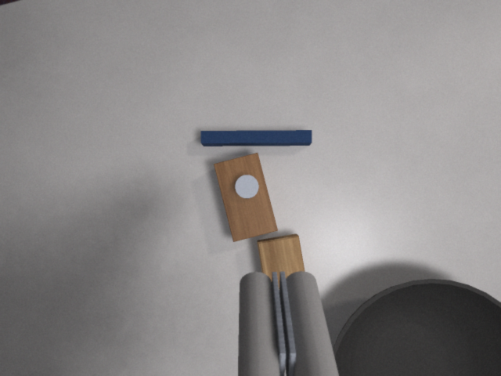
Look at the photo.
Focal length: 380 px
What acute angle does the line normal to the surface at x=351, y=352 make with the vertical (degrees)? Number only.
42
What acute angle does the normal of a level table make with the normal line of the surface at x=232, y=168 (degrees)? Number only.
0
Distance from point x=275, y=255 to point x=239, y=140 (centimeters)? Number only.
9.6
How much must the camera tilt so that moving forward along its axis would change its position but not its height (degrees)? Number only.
87
